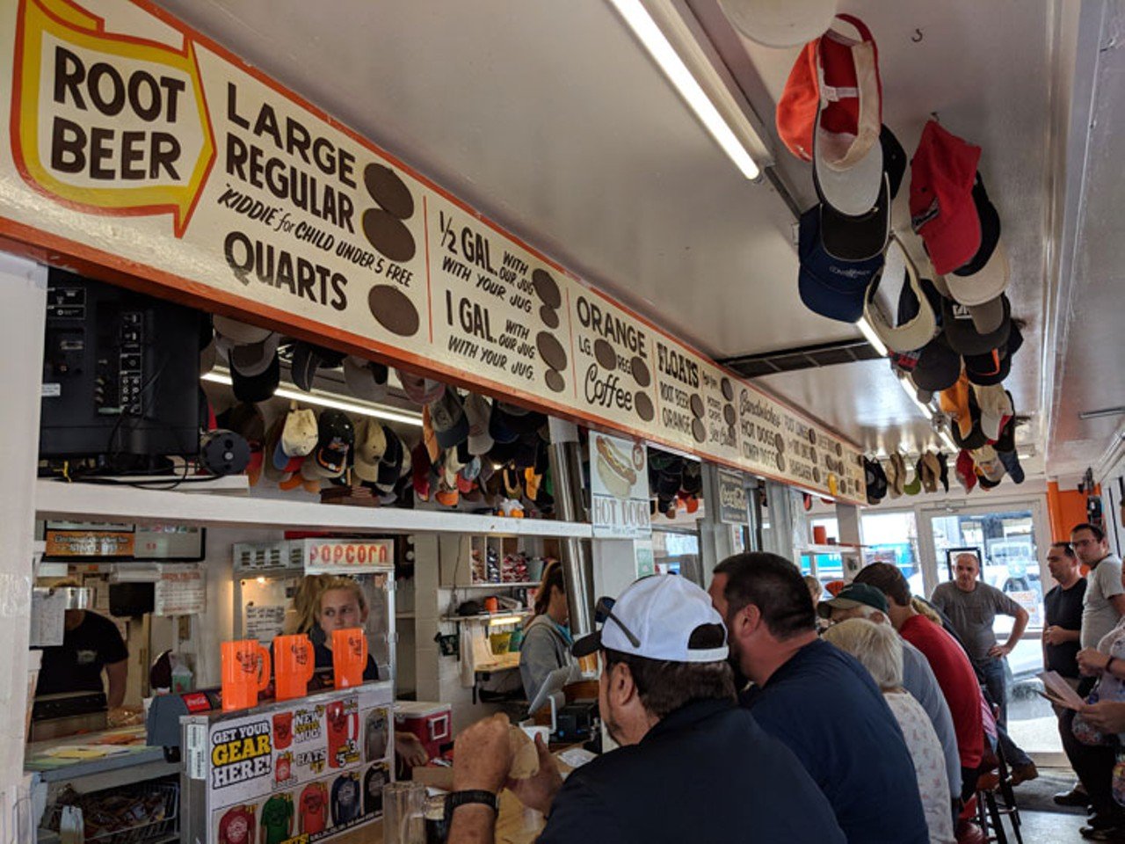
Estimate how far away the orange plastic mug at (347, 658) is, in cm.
318.6
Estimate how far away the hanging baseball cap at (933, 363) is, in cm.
375.9
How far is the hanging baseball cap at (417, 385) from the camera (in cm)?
374.4
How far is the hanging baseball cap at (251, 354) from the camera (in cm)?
318.4
